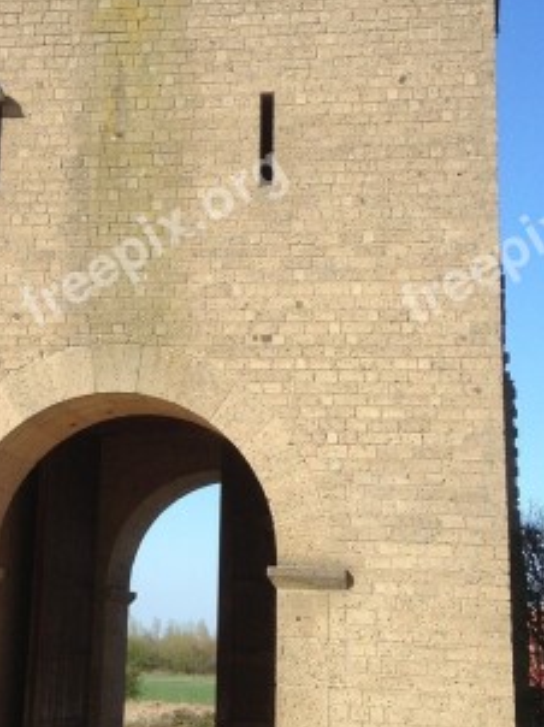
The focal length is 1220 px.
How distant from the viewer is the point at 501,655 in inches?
347

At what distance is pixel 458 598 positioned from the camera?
8.92 meters

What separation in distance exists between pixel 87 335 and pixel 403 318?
2.50m

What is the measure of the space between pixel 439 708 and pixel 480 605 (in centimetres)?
78

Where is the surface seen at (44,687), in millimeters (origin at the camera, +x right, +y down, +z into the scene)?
(-2233, 3172, 11974)

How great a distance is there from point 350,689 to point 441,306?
2922 mm

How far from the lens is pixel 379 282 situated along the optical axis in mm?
9523

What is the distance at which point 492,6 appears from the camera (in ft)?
32.5

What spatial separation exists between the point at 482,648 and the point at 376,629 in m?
0.75

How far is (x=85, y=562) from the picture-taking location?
43.2ft

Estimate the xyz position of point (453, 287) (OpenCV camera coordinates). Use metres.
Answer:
(1.40, -0.59, 9.44)

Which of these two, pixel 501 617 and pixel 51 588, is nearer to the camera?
pixel 501 617

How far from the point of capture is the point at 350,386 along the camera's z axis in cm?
936

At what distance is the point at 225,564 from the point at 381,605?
4153 mm

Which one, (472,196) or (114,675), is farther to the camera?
(114,675)

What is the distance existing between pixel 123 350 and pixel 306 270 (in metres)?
1.58

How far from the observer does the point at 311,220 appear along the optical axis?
9.73 meters

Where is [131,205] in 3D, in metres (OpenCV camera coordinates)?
(-1.16, -1.29, 9.91)

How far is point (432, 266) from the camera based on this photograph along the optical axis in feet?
31.2

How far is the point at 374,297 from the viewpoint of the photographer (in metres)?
9.50

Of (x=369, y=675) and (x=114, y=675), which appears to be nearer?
(x=369, y=675)
